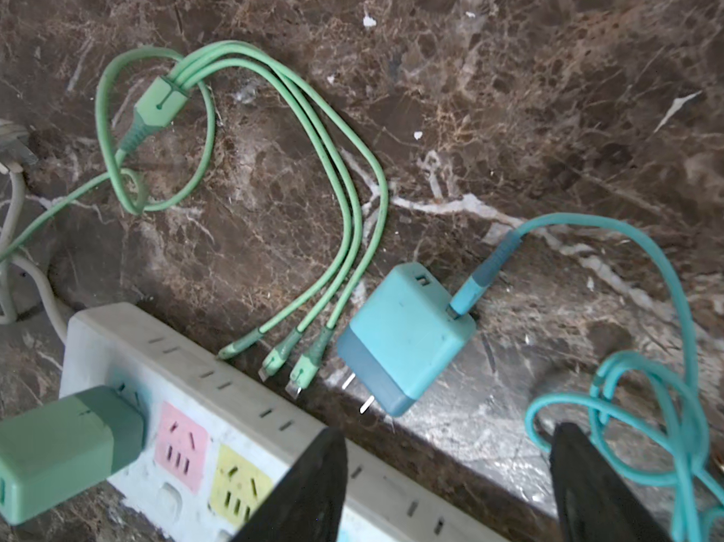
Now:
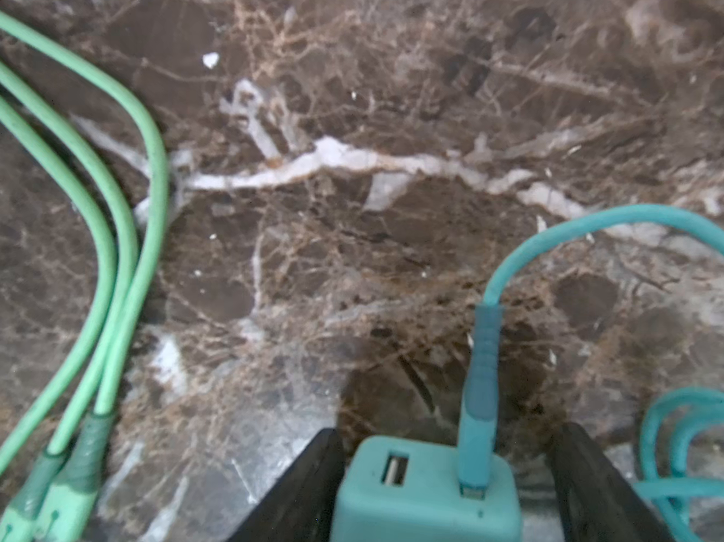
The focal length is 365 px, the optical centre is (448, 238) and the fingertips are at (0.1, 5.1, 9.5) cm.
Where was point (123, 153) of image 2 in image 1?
[363, 175]
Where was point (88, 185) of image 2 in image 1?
[343, 188]
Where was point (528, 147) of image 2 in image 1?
[593, 231]
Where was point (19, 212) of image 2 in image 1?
[307, 193]
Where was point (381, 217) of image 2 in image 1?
[490, 249]
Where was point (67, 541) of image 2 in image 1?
[303, 385]
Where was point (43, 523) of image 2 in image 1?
[295, 372]
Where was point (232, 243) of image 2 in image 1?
[405, 239]
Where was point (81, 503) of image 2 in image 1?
[312, 369]
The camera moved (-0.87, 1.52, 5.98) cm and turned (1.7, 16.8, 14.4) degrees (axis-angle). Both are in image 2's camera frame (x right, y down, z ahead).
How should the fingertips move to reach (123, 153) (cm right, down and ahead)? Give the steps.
Match in image 1: (363, 175)
Lens distortion: small
Corrected for the turn = (363, 175) rotated by (-1.7, -16.8, -14.4) degrees = (226, 219)
Disparity in x = 226 - 123 = 103 px
Pixels from centre = 226 - 448 = -222 px
Depth = (focal length · move right - pixels from centre · move ahead) / disparity = (365 · (-0.87) - (-222) · 5.98) / 103 = (-317.55 - (-1327.56)) / 103 = 1010.01 / 103 = 9.8 cm
Right of the camera ≈ -8.8 cm
Down from the camera ≈ -2.1 cm
Offset = (right, down, depth) - fingertips = (-8.8, -2.1, 9.8) - (0.1, 5.1, 9.5) = (-8.9, -7.2, 0.3) cm
If I closed now, would that point be between the fingertips? no
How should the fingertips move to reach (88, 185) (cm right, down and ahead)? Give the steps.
Match in image 1: (343, 188)
Lens distortion: small
Corrected for the turn = (343, 188) rotated by (-1.7, -16.8, -14.4) degrees = (204, 239)
Disparity in x = 204 - 88 = 116 px
Pixels from centre = 204 - 448 = -244 px
Depth = (focal length · move right - pixels from centre · move ahead) / disparity = (365 · (-0.87) - (-244) · 5.98) / 116 = (-317.55 - (-1459.12)) / 116 = 1141.57 / 116 = 9.8 cm
Right of the camera = (x - centre x) · depth / focal length = (88 - 448) · 9.8 / 365 = -9.7 cm
Down from the camera = (y - centre y) · depth / focal length = (185 - 238) · 9.8 / 365 = -1.4 cm
Offset = (right, down, depth) - fingertips = (-9.7, -1.4, 9.8) - (0.1, 5.1, 9.5) = (-9.8, -6.5, 0.3) cm
If I closed now, would that point be between the fingertips? no
